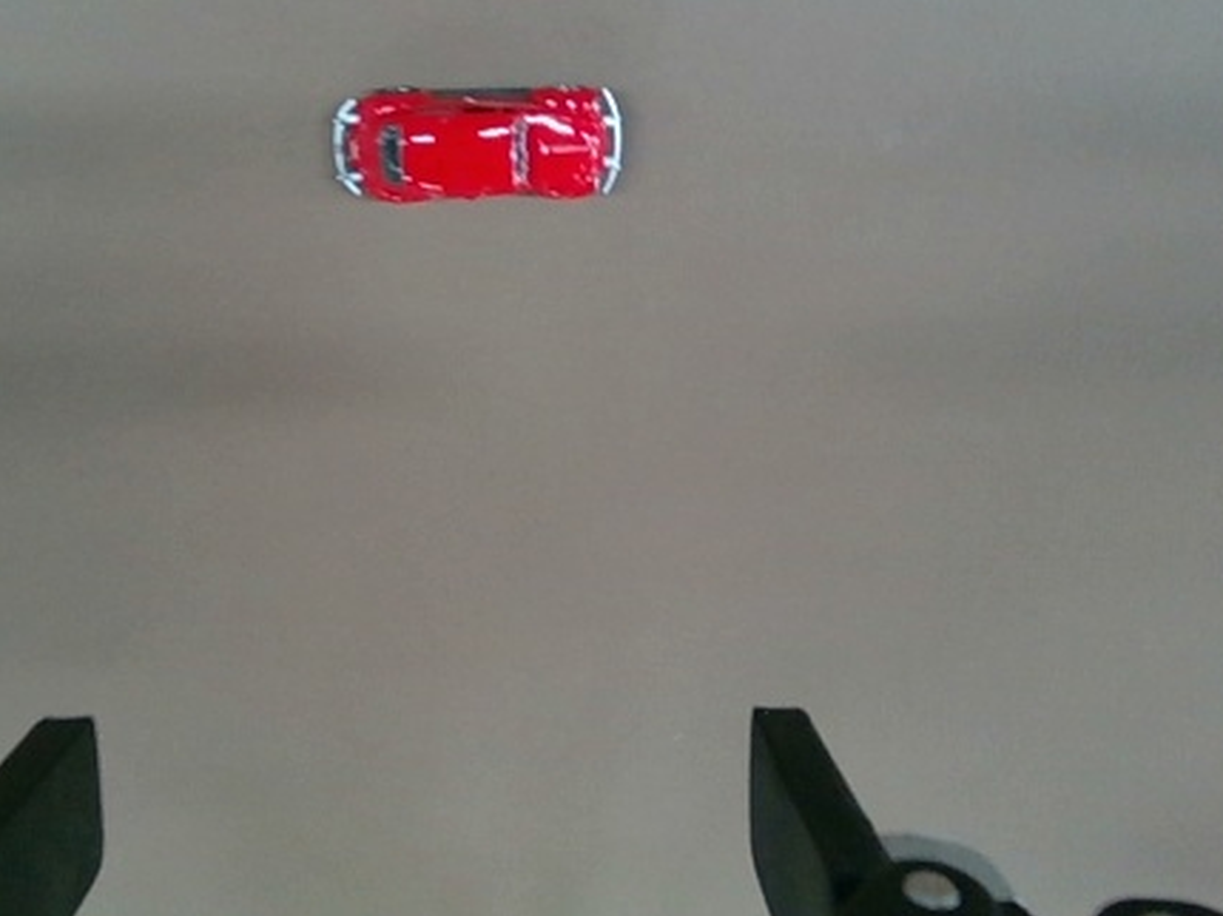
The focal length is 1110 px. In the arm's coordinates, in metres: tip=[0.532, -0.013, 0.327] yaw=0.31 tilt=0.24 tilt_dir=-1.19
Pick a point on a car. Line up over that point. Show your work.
Car: at (413, 146)
Spot straight below the gripper: (460, 214)
Error right in the picture ≈ -0.017 m
Error up in the picture ≈ 0.035 m
Picture right, in the arm's axes = (cos(yaw), sin(yaw)) = (cos(0.31), sin(0.31)) = (0.952, 0.305)
Picture up, in the arm's axes = (-sin(yaw), cos(yaw)) = (-0.305, 0.952)
Move = error right × picture right + error up × picture up = -0.017 × (0.952, 0.305) + 0.035 × (-0.305, 0.952) = (-0.027, 0.028) m
New position = tip + move = (0.532, -0.013) + (-0.027, 0.028) = (0.505, 0.015) m
Length of the move = √((-0.027)² + 0.028²) = 0.039 m
Lined up already (within 0.02 m)? 0.039 ≥ 0.02, so no
